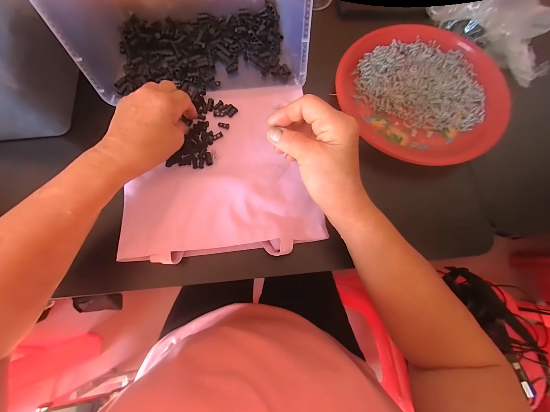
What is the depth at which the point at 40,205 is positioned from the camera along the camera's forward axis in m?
0.22

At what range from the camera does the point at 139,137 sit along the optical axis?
9.94 inches

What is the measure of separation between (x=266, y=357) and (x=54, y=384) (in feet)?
3.00

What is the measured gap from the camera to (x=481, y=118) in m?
0.36

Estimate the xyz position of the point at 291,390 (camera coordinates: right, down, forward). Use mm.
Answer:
(15, 172, 228)

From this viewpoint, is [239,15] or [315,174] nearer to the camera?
[315,174]

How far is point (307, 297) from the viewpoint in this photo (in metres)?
0.53

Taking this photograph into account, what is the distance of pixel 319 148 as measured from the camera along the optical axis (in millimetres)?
218

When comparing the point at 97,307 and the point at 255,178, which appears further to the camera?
the point at 97,307

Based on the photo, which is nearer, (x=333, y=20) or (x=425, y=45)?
(x=425, y=45)

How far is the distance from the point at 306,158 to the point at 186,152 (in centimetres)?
19.9

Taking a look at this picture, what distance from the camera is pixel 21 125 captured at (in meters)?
0.32

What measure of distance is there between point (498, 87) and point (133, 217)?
0.54m

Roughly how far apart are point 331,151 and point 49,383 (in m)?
1.09

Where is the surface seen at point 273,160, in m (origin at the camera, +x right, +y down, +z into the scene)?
(-0.003, -0.063, 0.341)

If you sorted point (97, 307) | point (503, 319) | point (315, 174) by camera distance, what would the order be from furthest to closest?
1. point (97, 307)
2. point (503, 319)
3. point (315, 174)

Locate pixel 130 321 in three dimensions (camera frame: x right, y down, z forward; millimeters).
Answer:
(-586, 469, 990)

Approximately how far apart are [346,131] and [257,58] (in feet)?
0.85

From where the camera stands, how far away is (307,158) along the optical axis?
22.5 cm

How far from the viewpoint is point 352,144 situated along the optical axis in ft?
0.72

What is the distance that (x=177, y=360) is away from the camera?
27.7 centimetres

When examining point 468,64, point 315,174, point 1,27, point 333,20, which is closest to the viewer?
point 315,174

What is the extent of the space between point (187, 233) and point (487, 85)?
479 mm
